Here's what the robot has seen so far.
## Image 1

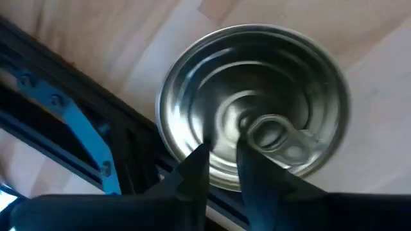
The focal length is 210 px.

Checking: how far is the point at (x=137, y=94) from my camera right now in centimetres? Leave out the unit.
15.2
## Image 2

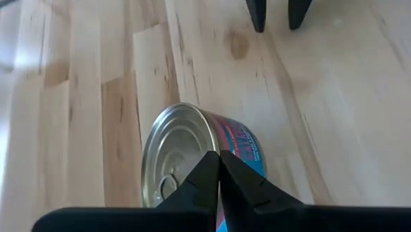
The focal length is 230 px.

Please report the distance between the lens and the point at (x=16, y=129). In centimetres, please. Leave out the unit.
26.4
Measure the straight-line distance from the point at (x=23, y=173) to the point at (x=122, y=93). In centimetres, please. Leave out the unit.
14.4
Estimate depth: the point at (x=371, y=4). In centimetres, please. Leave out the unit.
19.4
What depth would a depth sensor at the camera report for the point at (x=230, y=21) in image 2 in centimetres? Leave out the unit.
22.6
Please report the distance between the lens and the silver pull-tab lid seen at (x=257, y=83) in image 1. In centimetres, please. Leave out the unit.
9.5
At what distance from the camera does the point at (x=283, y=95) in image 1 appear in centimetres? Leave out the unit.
9.5
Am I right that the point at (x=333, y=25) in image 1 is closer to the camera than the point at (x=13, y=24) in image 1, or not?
yes
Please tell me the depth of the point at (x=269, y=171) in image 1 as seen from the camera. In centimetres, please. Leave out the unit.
7.2
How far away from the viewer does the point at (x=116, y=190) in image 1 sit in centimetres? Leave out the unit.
10.4
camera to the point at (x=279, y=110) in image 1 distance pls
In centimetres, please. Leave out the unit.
9.6
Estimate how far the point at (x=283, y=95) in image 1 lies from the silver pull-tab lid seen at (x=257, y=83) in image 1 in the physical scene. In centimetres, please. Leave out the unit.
1.3
